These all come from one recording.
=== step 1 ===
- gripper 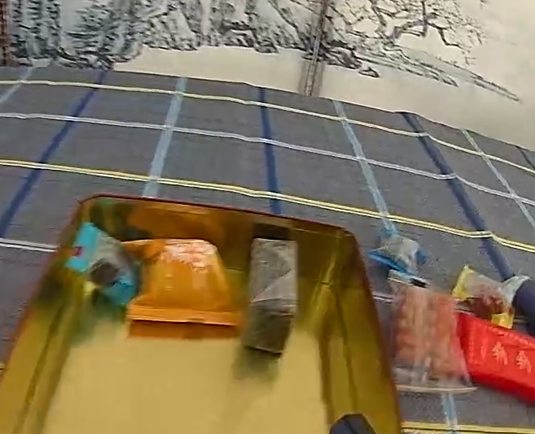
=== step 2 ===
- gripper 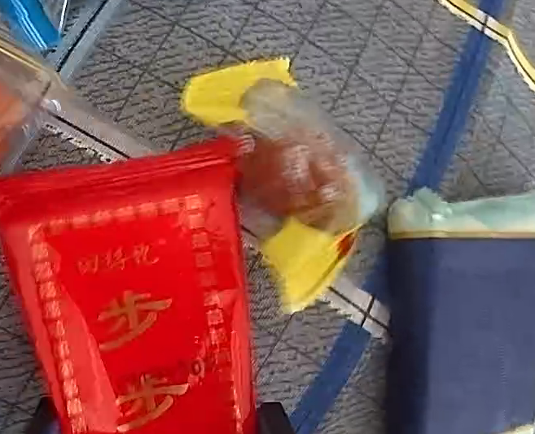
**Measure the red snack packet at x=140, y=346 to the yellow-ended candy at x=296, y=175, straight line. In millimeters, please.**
Roughly 57 mm.

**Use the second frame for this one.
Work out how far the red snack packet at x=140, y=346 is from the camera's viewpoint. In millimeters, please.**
Roughly 104 mm.

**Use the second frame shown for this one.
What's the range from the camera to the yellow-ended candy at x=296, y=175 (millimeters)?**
Roughly 128 mm.

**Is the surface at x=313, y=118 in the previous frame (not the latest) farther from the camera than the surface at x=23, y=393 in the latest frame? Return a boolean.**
True

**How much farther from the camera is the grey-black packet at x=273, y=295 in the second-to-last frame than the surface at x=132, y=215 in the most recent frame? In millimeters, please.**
174 mm.

